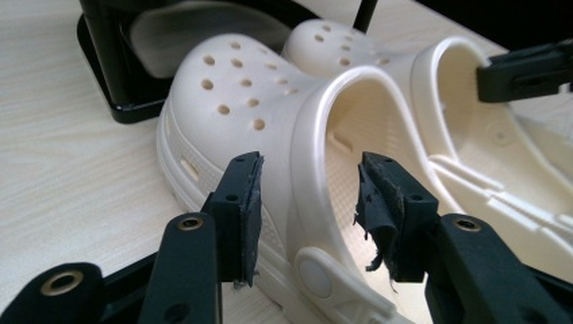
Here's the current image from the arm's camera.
the surface at x=266, y=14 → the surface at x=165, y=46 length (inches): 6
3D distance between the surface at x=422, y=97 and the surface at x=216, y=22 (inches): 11
the surface at x=319, y=147 ↔ the surface at x=179, y=227 distance (inches): 2
the surface at x=422, y=97 distance from viewpoint (inches): 7
closer to viewer the surface at x=142, y=174 vs the surface at x=179, y=227: surface at x=179, y=227
